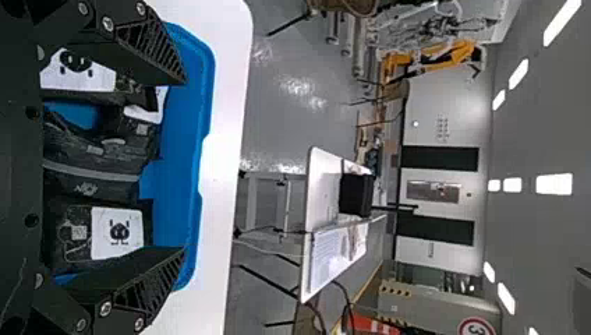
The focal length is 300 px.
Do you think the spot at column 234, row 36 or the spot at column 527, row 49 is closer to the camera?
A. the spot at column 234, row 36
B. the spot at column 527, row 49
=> A.
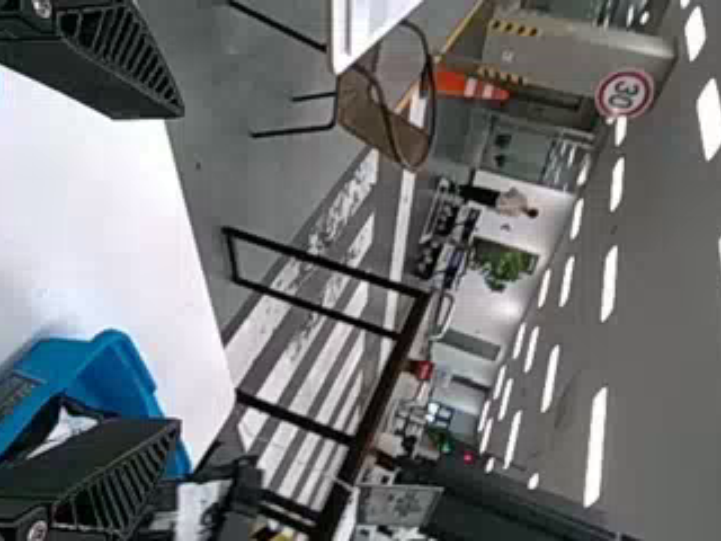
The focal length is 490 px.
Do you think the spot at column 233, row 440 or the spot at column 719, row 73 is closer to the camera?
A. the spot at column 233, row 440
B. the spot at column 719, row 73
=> A.
